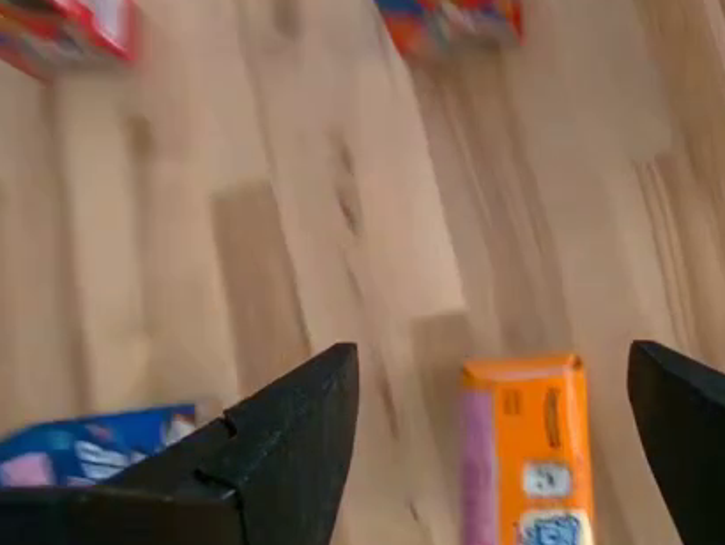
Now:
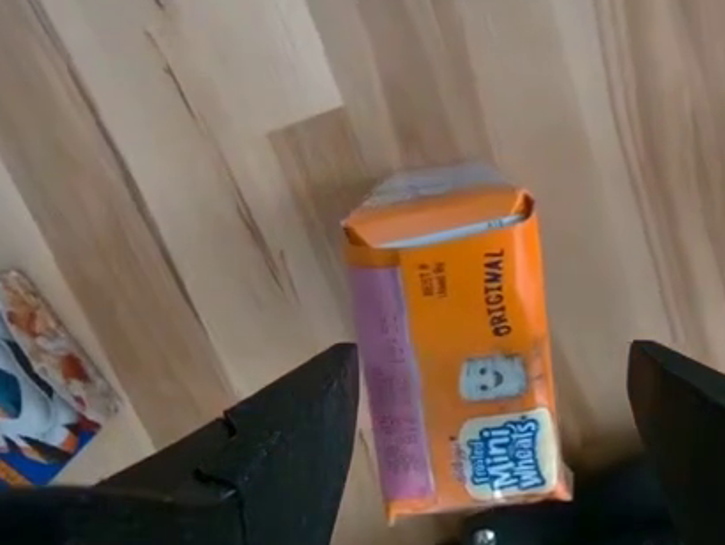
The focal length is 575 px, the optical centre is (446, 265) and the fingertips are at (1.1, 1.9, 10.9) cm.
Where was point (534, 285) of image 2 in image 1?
[580, 417]
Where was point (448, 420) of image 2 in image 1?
[513, 509]
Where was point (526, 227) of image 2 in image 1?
[576, 376]
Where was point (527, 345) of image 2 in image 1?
[572, 459]
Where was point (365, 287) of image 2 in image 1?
[468, 403]
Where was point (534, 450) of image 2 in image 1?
out of view
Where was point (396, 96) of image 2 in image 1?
[506, 307]
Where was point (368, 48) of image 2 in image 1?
[490, 273]
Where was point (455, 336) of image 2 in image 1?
[524, 444]
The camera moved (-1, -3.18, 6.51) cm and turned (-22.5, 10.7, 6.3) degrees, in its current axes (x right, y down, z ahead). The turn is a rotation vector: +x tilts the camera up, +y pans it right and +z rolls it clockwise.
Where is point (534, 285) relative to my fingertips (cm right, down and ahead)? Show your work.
In image 1: (580, 417)
Lens distortion: small
Without the rotation = (580, 417) rotated by (22.5, -10.7, -6.3) degrees = (470, 177)
Parallax in y = 177 - 285 = -108 px
Pixels from centre = 177 - 265 = -88 px
Depth = (focal length × move down - pixels from centre × move ahead) / parallax = (575 × (-3.18) - (-88) × 6.51) / (-108) = (-1828.5 - (-572.88)) / (-108) = -1255.62 / (-108) = 11.6 cm
Right of the camera = (x - centre x) × depth / focal length = (534 - 446) × 11.6 / 575 = 1.8 cm
Down from the camera = (y - centre y) × depth / focal length = (285 - 265) × 11.6 / 575 = 0.4 cm
From the fingertips = (right, down, depth) - fingertips = (1.8, 0.4, 11.6) - (1.1, 1.9, 10.9) = (0.7, -1.5, 0.7) cm
Between the fingers? maybe
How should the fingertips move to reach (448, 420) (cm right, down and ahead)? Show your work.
In image 1: (513, 509)
Lens distortion: small
Without the rotation = (513, 509) rotated by (22.5, -10.7, -6.3) degrees = (415, 267)
Parallax in y = 267 - 420 = -153 px
Pixels from centre = 267 - 265 = 2 px
Depth = (focal length × move down - pixels from centre × move ahead) / parallax = (575 × (-3.18) - 2 × 6.51) / (-153) = (-1828.5 - 13.02) / (-153) = -1841.52 / (-153) = 12.0 cm
Right of the camera = (x - centre x) × depth / focal length = (448 - 446) × 12.0 / 575 = 0.0 cm
Down from the camera = (y - centre y) × depth / focal length = (420 - 265) × 12.0 / 575 = 3.2 cm
From the fingertips = (right, down, depth) - fingertips = (0.0, 3.2, 12.0) - (1.1, 1.9, 10.9) = (-1.1, 1.3, 1.1) cm
Between the fingers? maybe
